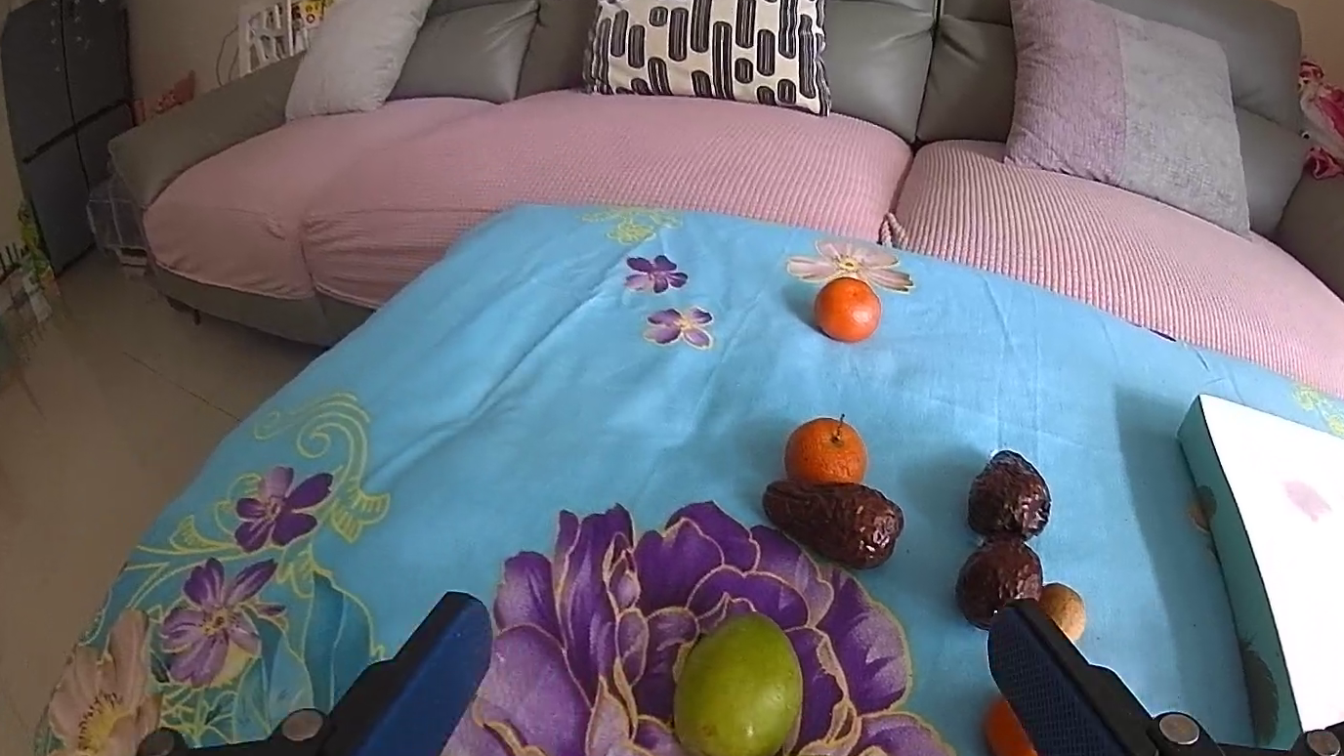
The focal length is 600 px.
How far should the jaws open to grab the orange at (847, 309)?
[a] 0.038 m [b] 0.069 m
[a] 0.038 m
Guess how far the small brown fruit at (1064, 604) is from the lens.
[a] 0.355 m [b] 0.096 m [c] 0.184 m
[c] 0.184 m
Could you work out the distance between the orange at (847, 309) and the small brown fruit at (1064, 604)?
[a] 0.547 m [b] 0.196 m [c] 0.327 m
[b] 0.196 m
